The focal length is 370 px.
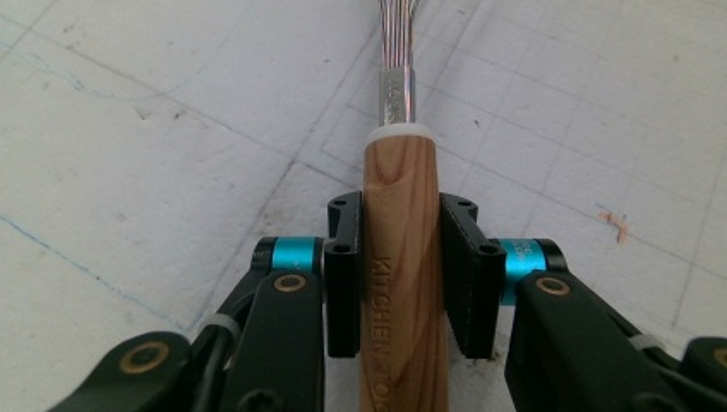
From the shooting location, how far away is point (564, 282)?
68 millimetres

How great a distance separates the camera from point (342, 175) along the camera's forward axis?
5.04 inches

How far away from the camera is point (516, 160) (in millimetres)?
127

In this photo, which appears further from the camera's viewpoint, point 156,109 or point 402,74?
point 156,109

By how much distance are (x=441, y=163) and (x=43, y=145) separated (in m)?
0.146

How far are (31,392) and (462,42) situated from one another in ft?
0.605

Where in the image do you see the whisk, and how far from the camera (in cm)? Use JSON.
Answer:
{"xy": [403, 258], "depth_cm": 8.1}

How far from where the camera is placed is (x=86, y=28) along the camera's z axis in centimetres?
15.2

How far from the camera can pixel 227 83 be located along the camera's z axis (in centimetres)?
14.1

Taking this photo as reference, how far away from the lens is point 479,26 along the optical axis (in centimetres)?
14.3

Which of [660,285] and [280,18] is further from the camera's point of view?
[280,18]

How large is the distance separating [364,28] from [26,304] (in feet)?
0.498

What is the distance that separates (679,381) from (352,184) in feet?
0.312

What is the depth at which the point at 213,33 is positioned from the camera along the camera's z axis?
0.486 ft

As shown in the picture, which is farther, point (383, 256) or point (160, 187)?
point (160, 187)

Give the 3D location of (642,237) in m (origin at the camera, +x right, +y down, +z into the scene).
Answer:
(0.088, 0.010, 0.117)

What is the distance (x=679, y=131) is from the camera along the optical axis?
4.98 inches

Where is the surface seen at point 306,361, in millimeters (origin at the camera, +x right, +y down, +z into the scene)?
(-8, 21, 50)
